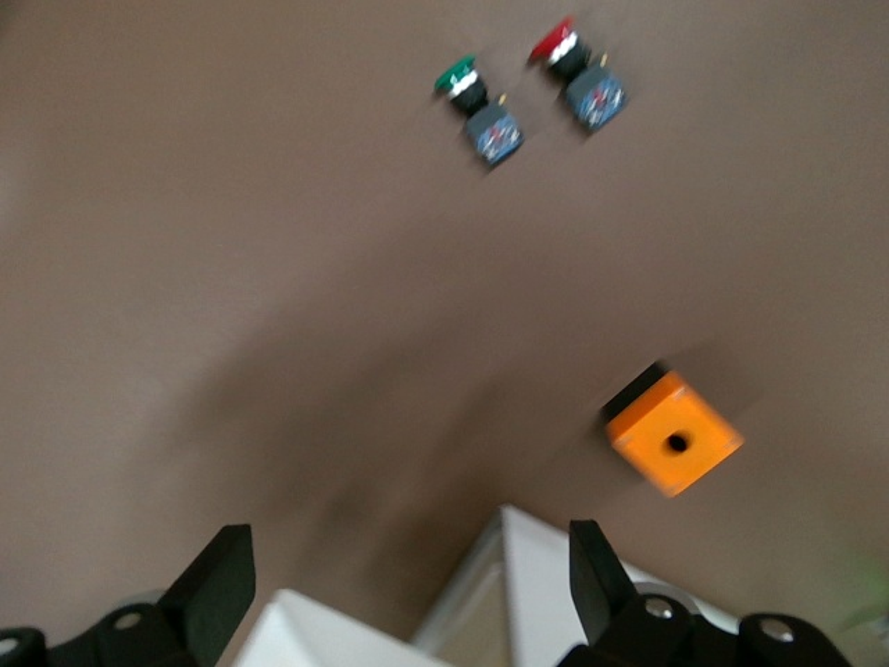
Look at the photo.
the red-capped forward separation from fingertips along the tool axis: 26 cm.
sideways move to the orange box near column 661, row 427: Right: 19 cm.
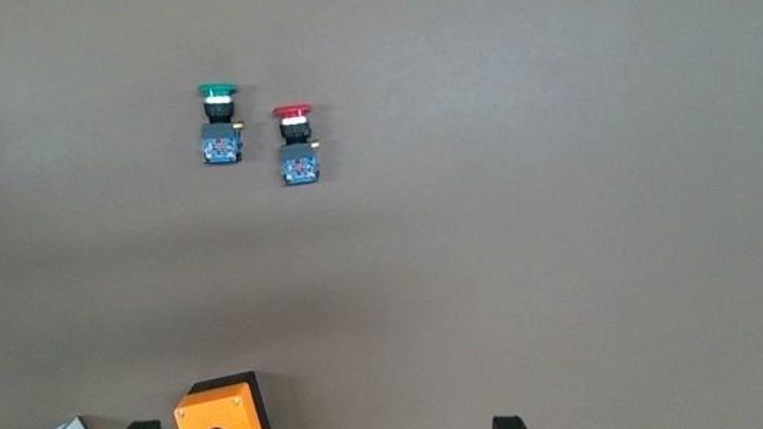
the orange box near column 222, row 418 forward separation from fingertips along the tool axis: 39 cm.
sideways move to the red-capped: Left: 6 cm.
